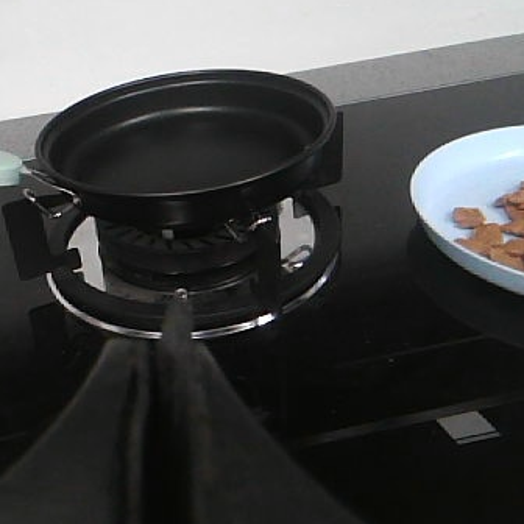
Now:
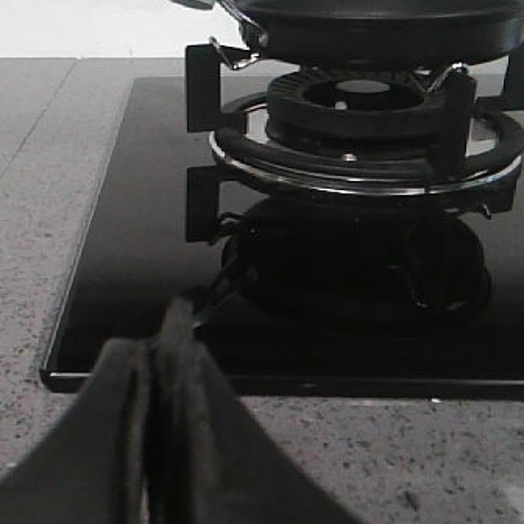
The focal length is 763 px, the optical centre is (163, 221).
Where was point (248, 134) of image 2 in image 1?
[83, 267]
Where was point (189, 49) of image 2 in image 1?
[6, 208]
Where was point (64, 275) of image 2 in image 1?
out of view
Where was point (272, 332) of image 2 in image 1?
out of view
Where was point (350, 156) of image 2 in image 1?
[182, 292]
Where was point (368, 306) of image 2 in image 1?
hidden
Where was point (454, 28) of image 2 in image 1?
[253, 188]
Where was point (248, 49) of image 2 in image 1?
[65, 195]
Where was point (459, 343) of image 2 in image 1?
out of view
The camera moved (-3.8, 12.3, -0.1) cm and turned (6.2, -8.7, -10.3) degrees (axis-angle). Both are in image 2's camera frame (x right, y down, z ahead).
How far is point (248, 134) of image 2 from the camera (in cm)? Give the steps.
Match in image 1: (83, 267)
Lens distortion: small
Without the rotation = (83, 267) rotated by (-6.2, 8.7, 10.3) degrees = (184, 345)
Shift in y = 345 − 134 = 211 px
Pixels from centre = 345 − 221 = 124 px
Depth = (focal length × move down − pixels from centre × move ahead) / shift = (763 × 12.3 − 124 × (-0.1)) / 211 = (9384.9 − (-12.4)) / 211 = 9397.3 / 211 = 44.5 cm
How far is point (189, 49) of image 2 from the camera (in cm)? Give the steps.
Match in image 1: (6, 208)
Lens distortion: small
Without the rotation = (6, 208) rotated by (-6.2, 8.7, 10.3) degrees = (121, 273)
Shift in y = 273 − 49 = 224 px
Pixels from centre = 273 − 221 = 52 px
Depth = (focal length × move down − pixels from centre × move ahead) / shift = (763 × 12.3 − 52 × (-0.1)) / 224 = (9384.9 − (-5.2)) / 224 = 9390.1 / 224 = 41.9 cm
